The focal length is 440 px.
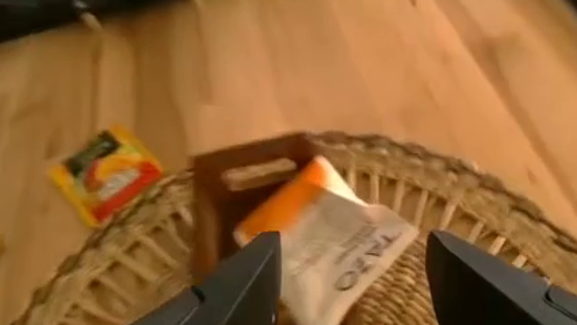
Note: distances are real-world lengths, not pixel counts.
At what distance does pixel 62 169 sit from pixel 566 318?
1.199 ft

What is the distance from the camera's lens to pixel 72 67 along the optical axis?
0.433 metres

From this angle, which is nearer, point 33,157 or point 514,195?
point 514,195

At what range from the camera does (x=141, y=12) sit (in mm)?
465

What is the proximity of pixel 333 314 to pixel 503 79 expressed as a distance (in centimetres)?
23.4

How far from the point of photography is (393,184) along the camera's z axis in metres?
0.288

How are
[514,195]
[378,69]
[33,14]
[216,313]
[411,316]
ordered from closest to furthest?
[216,313] < [411,316] < [514,195] < [378,69] < [33,14]

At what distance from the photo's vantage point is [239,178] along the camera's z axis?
0.250 metres

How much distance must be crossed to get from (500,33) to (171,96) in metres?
0.279

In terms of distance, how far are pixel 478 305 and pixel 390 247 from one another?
12.0cm

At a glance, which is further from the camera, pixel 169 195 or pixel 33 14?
pixel 33 14

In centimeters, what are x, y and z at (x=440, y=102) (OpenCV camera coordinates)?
(11.4, -4.5, 32.1)

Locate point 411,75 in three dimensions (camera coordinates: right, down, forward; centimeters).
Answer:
(9.7, -6.9, 34.2)

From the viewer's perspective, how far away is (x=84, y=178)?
345 mm

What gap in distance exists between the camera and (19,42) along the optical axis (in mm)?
473

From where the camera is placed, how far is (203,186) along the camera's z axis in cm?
25.1

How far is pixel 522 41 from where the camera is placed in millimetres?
340

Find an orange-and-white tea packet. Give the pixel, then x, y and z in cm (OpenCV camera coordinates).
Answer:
(332, 253), at (2.1, 4.3, 20.5)
